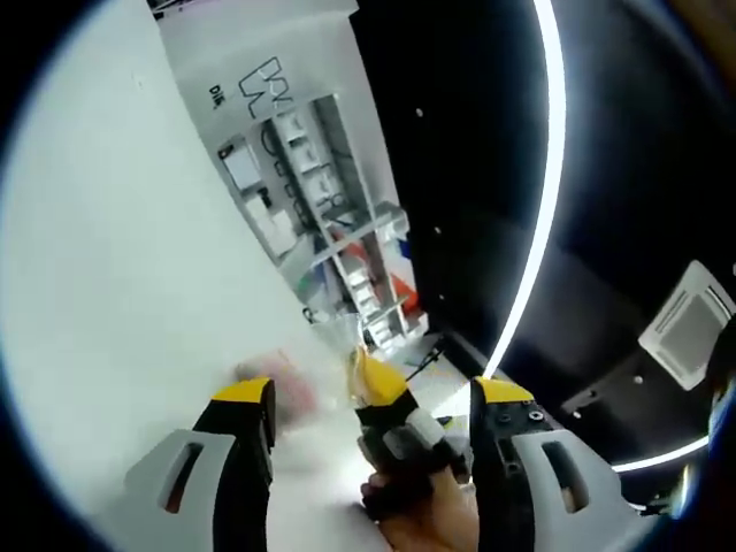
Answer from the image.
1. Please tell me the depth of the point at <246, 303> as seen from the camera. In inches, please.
The depth is 13.4in.
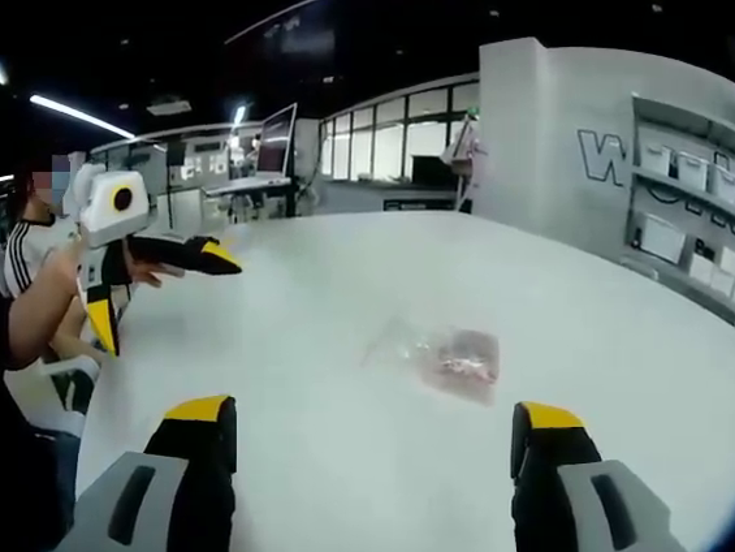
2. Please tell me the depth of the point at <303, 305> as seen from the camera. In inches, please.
The depth is 13.6in.
